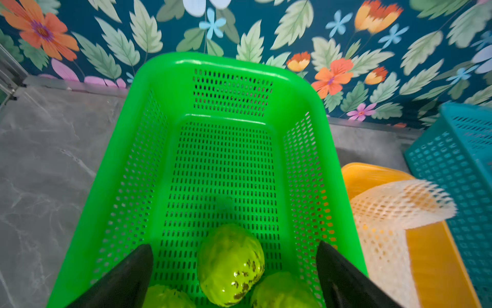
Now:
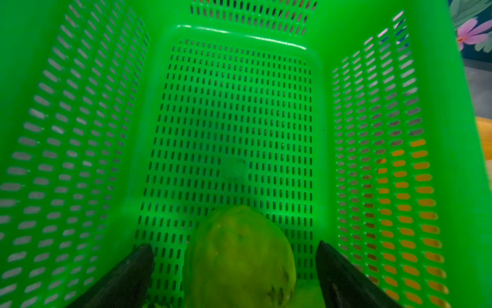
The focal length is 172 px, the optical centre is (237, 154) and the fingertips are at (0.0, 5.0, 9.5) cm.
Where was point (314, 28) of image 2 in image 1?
[269, 113]
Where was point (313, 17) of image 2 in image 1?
[267, 108]
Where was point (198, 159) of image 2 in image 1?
[200, 198]
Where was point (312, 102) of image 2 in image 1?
[273, 156]
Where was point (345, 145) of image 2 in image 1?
[293, 183]
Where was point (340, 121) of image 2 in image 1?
[289, 168]
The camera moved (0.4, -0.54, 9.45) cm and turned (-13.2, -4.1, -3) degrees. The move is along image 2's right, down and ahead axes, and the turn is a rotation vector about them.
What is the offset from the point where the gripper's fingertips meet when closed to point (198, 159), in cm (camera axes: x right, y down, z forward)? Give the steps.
Match in image 1: (200, 198)
Lens distortion: small, but non-square pixels can throw off triangulation
Depth ≈ 18.0 cm
Right of the camera = (x - centre x) * depth / focal length = (198 - 237) * 18.0 / 172 = -4.1 cm
Down from the camera = (y - centre y) * depth / focal length = (159 - 154) * 18.0 / 172 = 0.5 cm
Offset = (right, down, depth) - fingertips = (-4.1, 0.5, 18.0) - (0.0, 5.0, 9.5) = (-4.1, -4.5, 8.5) cm
Is that point where the fingertips would close? no
